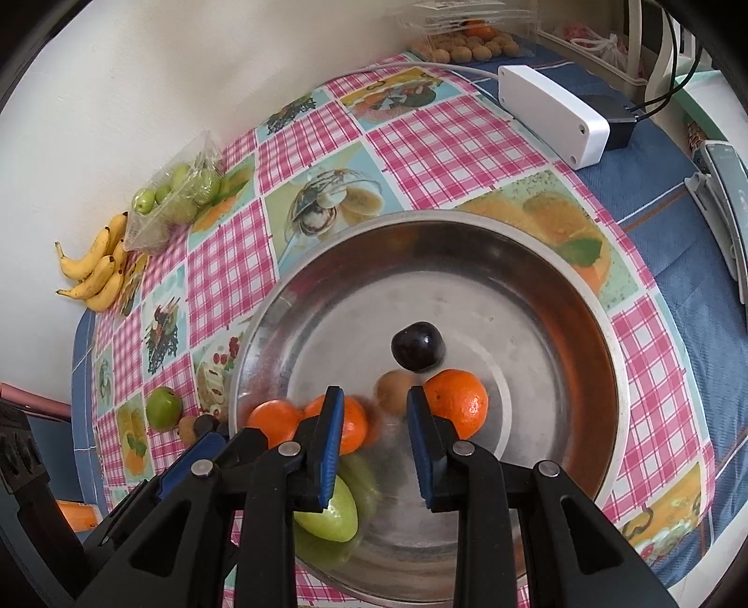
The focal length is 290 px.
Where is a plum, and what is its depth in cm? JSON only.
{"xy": [417, 347], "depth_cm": 14.9}
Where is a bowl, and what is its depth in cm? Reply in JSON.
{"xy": [585, 300], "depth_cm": 11.5}
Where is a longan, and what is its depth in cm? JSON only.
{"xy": [393, 391], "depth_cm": 15.9}
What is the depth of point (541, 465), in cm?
6.5
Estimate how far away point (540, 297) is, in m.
0.14
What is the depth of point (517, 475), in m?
0.07
